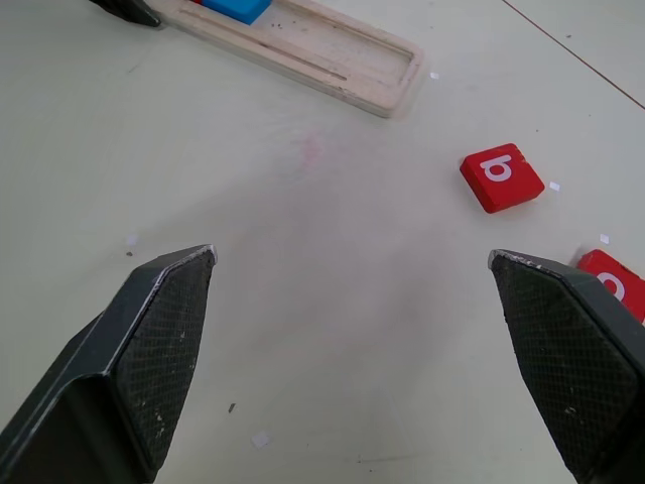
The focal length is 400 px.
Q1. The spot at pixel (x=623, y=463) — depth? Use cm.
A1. 6.0

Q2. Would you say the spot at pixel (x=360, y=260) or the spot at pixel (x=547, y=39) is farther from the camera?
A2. spot at pixel (x=547, y=39)

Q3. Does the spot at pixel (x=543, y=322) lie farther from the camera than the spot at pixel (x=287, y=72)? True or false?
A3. False.

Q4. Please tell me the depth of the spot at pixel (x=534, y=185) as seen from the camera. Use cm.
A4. 19.4

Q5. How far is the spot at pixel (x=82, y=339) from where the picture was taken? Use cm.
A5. 6.0

